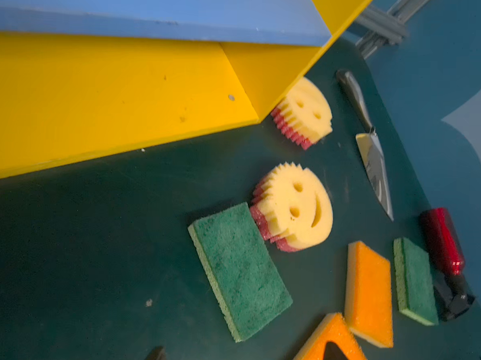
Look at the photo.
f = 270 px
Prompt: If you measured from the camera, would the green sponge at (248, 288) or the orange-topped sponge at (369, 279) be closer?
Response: the green sponge

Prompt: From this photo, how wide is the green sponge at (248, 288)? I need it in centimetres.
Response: 7.0cm

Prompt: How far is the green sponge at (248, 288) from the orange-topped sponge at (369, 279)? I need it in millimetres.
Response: 198mm

